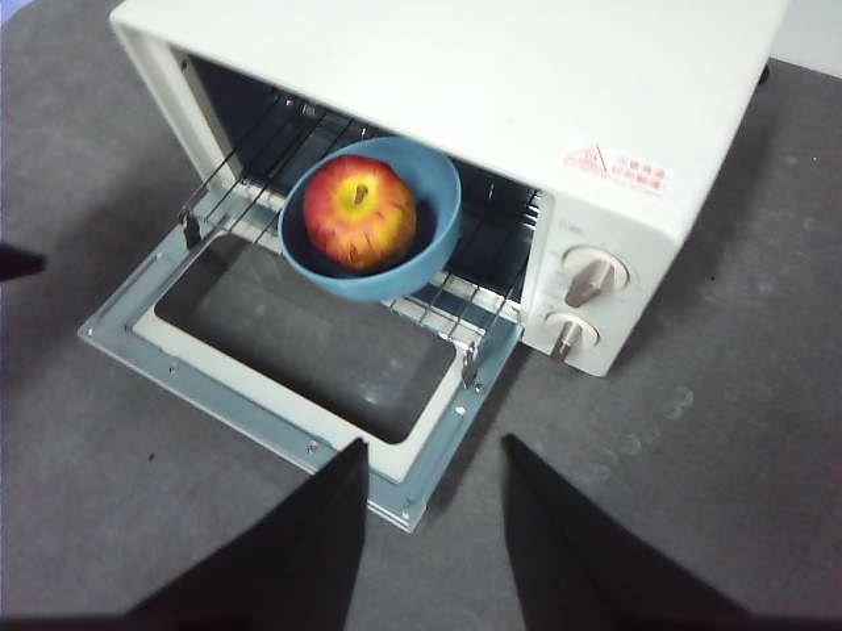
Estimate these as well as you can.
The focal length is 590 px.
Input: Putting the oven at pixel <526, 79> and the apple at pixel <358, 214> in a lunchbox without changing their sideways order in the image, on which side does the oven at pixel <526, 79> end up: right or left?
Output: right
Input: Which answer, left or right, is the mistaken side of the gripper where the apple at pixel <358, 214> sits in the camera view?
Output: right
